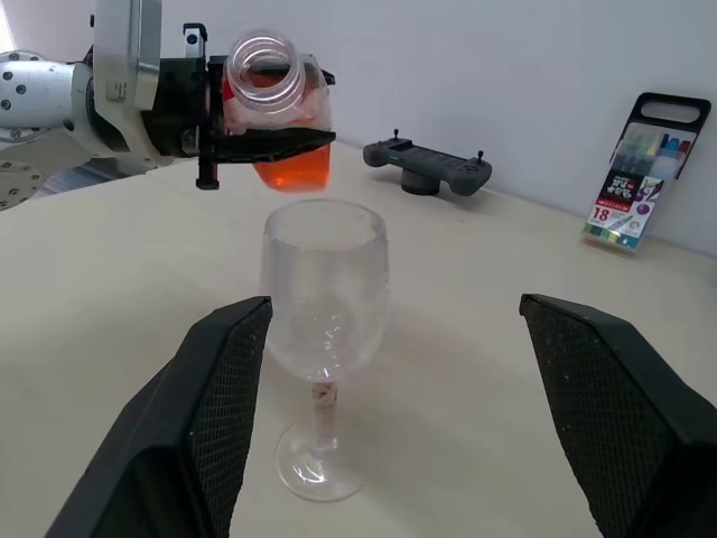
The direct distance between the surface at (603, 483) and the surface at (37, 124) works out to 30.6 cm.
The estimated distance from the surface at (583, 398) to the surface at (375, 285) is 14.3 cm.
Looking through the camera, the surface at (583, 398) is about 7.7 cm away.
Weighing the surface at (37, 124) against the surface at (640, 442) for camera distance, the nearer is the surface at (640, 442).
The camera depth at the surface at (603, 483) is 7.1 cm.
